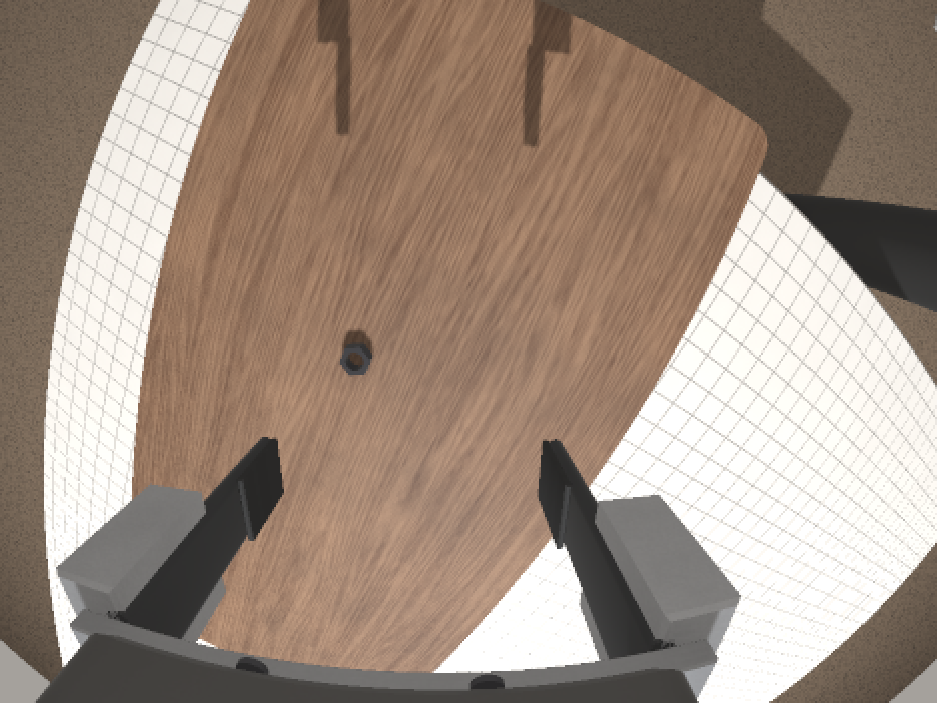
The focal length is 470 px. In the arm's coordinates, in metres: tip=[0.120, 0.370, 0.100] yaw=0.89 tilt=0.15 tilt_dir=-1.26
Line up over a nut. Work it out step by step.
Nut: pixel (351, 365)
Spot straight below the gripper: (439, 345)
Gap right in the image: about -0.050 m
Gap up in the image: about -0.012 m
Image right, in the arm's axes = (cos(yaw), sin(yaw)) = (cos(0.89), sin(0.89)) = (0.629, 0.777)
Image up, in the arm's axes = (-sin(yaw), cos(yaw)) = (-0.777, 0.629)
Move = gap right * image right + gap up * image up = -0.050 * (0.629, 0.777) + (-0.012) * (-0.777, 0.629) = (-0.022, -0.046) m
Goal = tip + move = (0.120, 0.370) + (-0.022, -0.046) = (0.098, 0.324) m
Length of the move = sqrt((-0.022)^2 + (-0.046)^2) = 0.051 m
Lined up before moving (within 0.02 m)? 0.051 >= 0.02, so no
